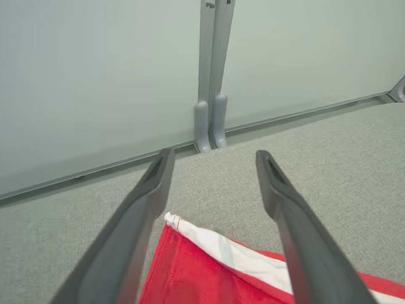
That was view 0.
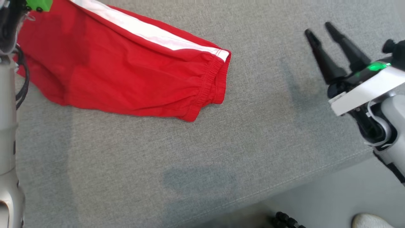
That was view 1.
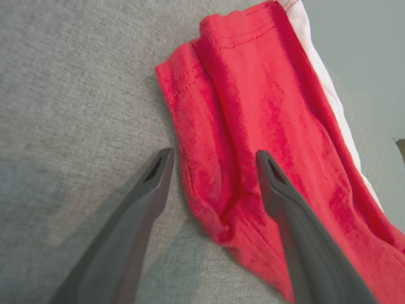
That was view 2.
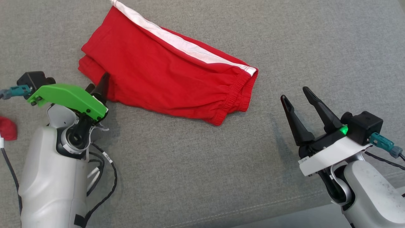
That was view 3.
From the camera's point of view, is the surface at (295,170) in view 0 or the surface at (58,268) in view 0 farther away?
the surface at (295,170) in view 0
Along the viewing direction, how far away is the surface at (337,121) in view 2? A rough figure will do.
roughly 0.17m
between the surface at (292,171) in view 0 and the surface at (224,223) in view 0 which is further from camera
the surface at (292,171) in view 0
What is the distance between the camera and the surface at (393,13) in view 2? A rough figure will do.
roughly 0.43m
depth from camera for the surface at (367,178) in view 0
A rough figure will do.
roughly 0.29m
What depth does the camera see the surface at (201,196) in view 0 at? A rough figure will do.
roughly 0.26m
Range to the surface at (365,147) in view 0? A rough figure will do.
roughly 0.33m
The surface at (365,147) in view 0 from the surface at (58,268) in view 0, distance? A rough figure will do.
roughly 0.45m
